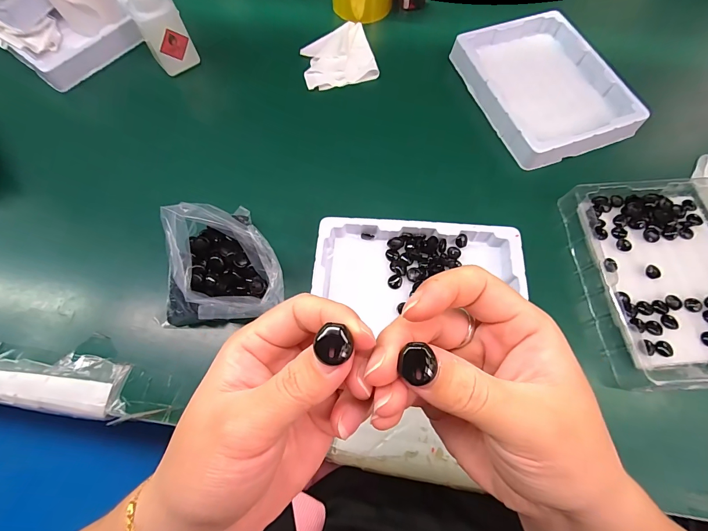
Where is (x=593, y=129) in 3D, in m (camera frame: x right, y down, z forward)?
(0.304, -0.173, 0.432)

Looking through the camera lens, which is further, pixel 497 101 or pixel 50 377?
pixel 497 101

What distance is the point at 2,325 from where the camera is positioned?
1.200 feet

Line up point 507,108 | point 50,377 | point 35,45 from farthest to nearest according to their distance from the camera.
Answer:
point 35,45
point 507,108
point 50,377

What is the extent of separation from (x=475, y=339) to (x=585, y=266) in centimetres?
30.2

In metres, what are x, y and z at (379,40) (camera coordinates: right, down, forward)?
(0.041, -0.356, 0.539)

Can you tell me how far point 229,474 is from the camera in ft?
0.417

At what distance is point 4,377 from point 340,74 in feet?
1.760

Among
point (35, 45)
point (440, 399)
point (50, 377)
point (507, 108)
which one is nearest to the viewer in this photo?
point (440, 399)

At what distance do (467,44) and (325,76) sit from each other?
20.6 centimetres

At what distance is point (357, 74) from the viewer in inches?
19.52

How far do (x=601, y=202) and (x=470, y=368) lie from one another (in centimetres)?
37.8

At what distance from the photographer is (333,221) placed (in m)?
0.376

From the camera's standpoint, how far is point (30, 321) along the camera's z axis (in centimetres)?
36.6

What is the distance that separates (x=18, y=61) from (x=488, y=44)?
2.296ft

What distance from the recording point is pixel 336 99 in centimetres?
48.7

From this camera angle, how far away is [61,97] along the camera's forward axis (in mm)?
487

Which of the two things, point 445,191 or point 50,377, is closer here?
point 50,377

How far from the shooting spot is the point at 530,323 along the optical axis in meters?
0.145

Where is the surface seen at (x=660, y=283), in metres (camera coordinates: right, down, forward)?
(0.327, 0.020, 0.362)

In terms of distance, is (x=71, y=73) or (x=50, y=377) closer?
(x=50, y=377)

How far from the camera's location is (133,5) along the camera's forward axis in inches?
16.98

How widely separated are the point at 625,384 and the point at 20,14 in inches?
35.69
